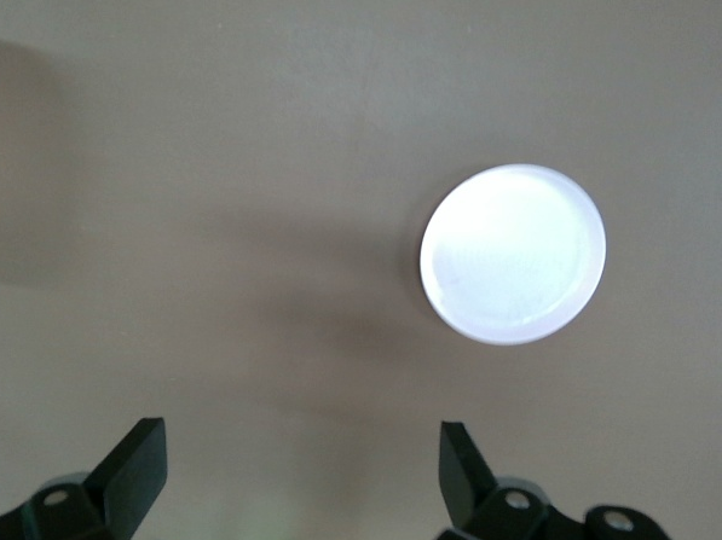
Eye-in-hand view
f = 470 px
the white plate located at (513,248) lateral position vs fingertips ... right by 7.7 inches
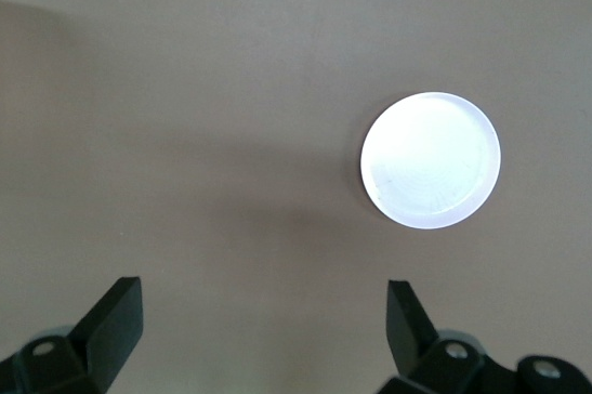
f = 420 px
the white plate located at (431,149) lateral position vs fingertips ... right by 7.8 inches
